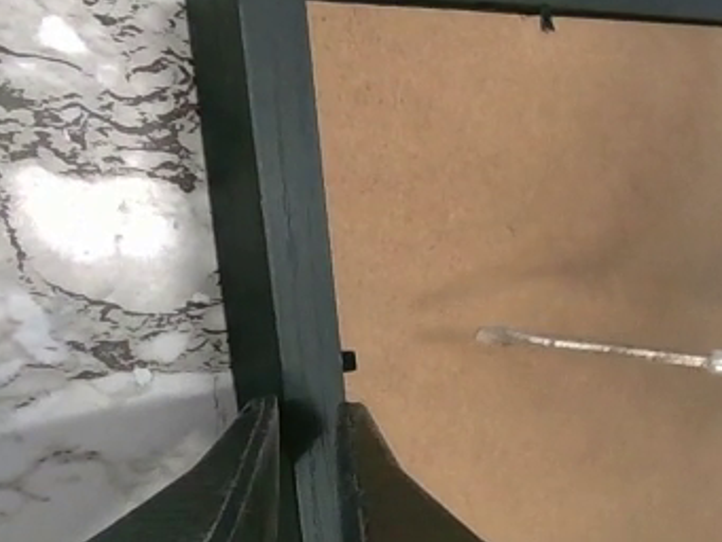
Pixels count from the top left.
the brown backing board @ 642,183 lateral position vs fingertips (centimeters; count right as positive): 9.3
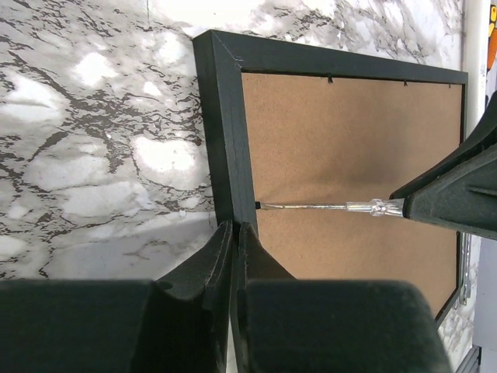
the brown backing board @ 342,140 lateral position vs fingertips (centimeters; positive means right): 7.2
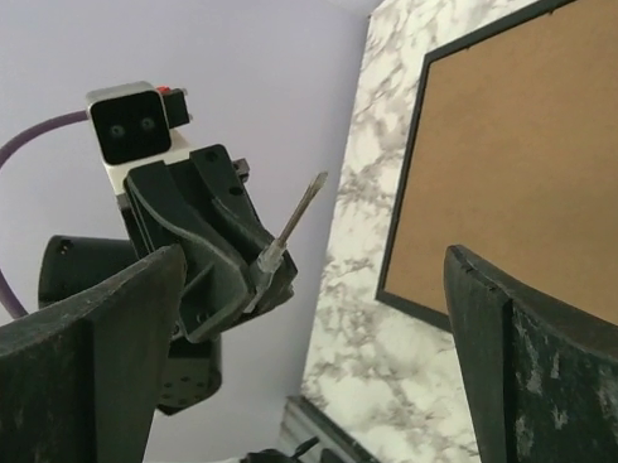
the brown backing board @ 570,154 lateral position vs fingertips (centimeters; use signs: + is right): 20.2
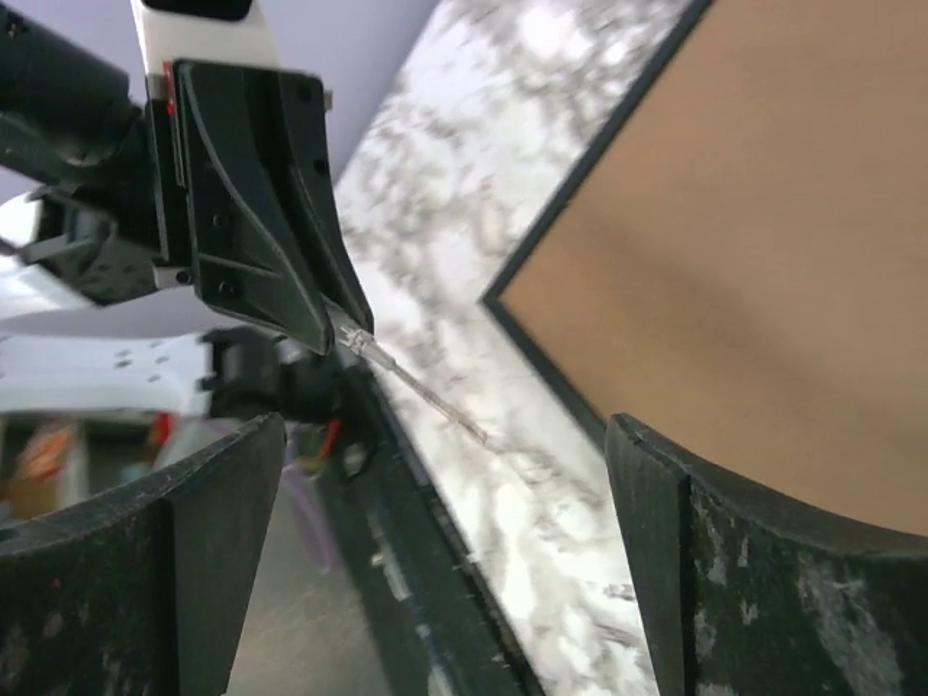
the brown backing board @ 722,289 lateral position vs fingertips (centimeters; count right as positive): 15.7
